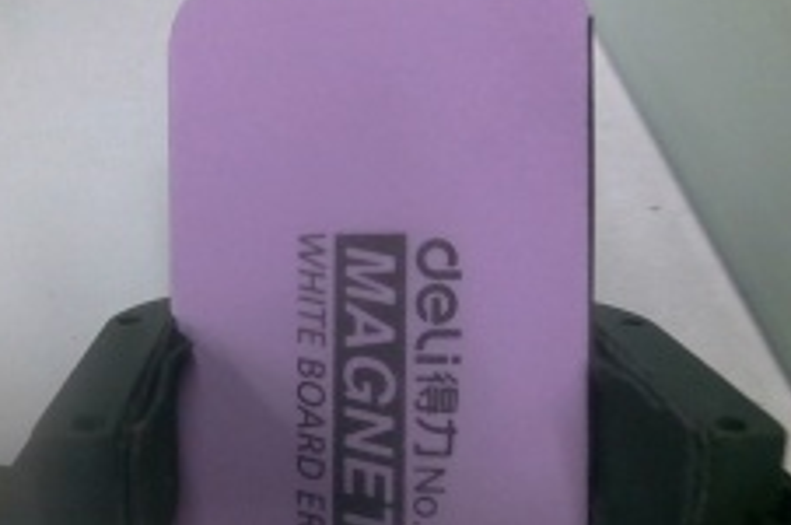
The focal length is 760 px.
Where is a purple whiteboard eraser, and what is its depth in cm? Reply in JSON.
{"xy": [379, 82], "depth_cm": 8.7}
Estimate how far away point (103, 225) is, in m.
0.175
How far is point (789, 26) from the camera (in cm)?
13.1
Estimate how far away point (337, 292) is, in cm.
8.8
